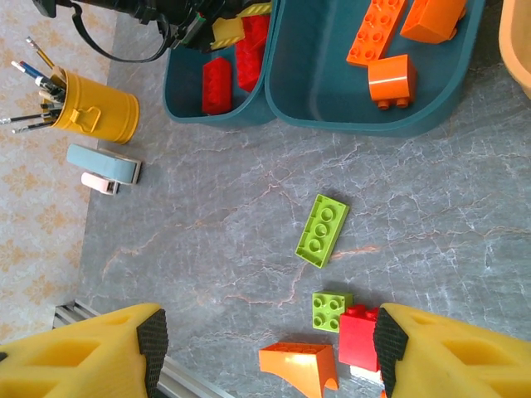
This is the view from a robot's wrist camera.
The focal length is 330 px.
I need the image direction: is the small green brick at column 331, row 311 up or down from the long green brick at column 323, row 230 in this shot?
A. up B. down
B

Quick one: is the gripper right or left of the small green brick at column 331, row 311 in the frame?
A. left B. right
A

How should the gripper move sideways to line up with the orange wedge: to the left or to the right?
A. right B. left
A

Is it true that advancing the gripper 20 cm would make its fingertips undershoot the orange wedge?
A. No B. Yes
A

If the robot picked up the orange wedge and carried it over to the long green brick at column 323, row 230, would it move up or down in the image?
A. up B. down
A

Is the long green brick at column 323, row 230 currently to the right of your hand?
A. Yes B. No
A

